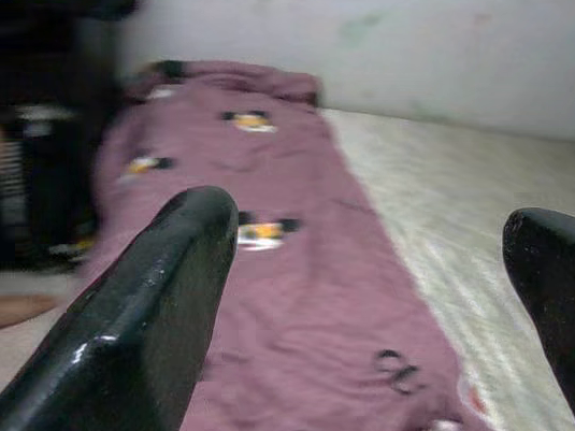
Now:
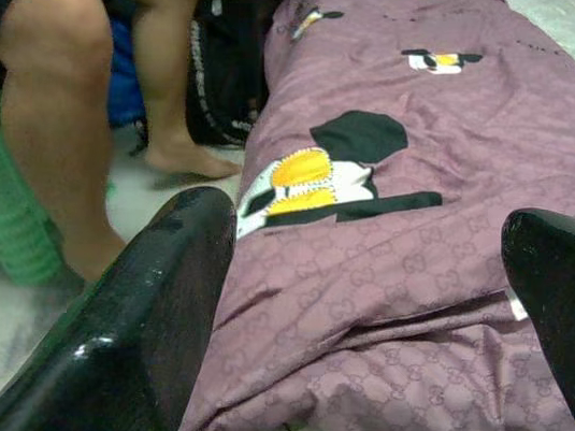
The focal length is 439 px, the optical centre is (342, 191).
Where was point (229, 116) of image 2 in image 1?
[48, 243]
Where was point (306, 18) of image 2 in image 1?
[135, 162]
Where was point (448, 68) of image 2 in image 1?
[266, 242]
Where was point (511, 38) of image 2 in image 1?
[328, 193]
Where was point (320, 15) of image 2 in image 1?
[150, 162]
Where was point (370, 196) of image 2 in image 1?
out of view
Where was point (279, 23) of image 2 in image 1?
[112, 142]
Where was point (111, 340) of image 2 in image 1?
on the gripper
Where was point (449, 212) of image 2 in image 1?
out of view
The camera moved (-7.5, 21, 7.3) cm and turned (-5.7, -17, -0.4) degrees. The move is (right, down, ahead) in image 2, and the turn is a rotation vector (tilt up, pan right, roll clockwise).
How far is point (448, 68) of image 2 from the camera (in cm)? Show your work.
Match in image 1: (266, 242)
Lens distortion: small
Without the rotation = (266, 242) rotated by (5.7, 17, 0.4) degrees = (397, 198)
Shift in y = 198 - 68 = 130 px
Pixels from centre = 198 - 191 = 7 px
Depth = (focal length * move down - pixels from centre * move ahead) / shift = (439 * 21 - 7 * 7.3) / 130 = (9219 - 51.1) / 130 = 9167.9 / 130 = 70.5 cm
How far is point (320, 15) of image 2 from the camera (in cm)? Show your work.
Match in image 1: (150, 162)
Lens distortion: small
Without the rotation = (150, 162) rotated by (5.7, 17, 0.4) degrees = (290, 121)
Shift in y = 121 - 15 = 106 px
Pixels from centre = 121 - 191 = -70 px
Depth = (focal length * move down - pixels from centre * move ahead) / shift = (439 * 21 - (-70) * 7.3) / 106 = (9219 - (-511)) / 106 = 9730 / 106 = 91.8 cm
